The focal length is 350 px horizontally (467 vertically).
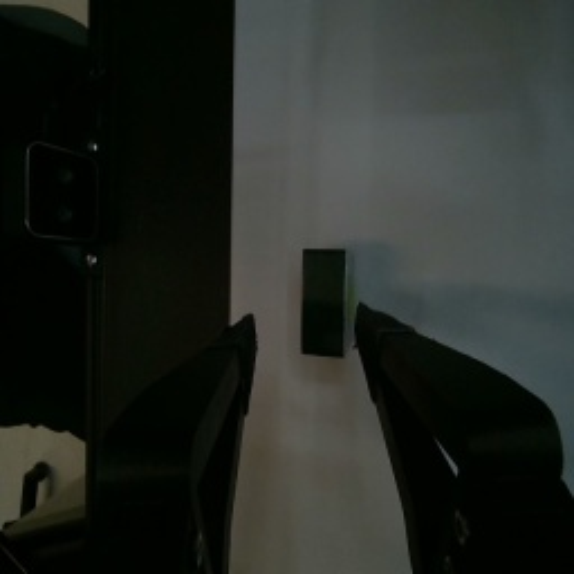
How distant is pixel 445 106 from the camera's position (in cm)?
18.0

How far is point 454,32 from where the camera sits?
178 mm

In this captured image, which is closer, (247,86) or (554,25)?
(554,25)

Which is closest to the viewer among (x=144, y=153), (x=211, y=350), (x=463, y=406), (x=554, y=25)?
(x=463, y=406)

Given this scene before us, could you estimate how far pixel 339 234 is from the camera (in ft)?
0.643

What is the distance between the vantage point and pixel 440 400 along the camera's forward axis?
80 mm

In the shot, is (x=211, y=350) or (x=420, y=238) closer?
(x=211, y=350)

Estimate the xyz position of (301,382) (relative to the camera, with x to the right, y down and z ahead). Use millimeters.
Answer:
(7, 41, 204)

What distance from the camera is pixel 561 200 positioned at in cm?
16.6

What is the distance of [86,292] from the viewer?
0.807ft

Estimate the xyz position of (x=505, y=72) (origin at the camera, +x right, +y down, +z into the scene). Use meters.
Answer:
(0.107, -0.080, 0.172)

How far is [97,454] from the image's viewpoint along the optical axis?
24.8cm

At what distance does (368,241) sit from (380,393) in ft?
0.276

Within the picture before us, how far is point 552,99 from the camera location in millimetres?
167

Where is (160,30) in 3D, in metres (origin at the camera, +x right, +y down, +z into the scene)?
(-0.084, -0.125, 0.226)

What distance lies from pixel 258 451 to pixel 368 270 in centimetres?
10.4

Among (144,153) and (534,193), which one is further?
(144,153)

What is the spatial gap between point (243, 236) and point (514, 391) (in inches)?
6.32

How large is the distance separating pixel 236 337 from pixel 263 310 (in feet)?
0.297

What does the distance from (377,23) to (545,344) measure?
150 millimetres

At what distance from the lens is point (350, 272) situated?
195 millimetres

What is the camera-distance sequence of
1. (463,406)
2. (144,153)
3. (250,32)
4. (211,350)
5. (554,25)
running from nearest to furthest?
1. (463,406)
2. (211,350)
3. (554,25)
4. (250,32)
5. (144,153)

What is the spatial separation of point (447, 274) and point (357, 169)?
0.208 feet
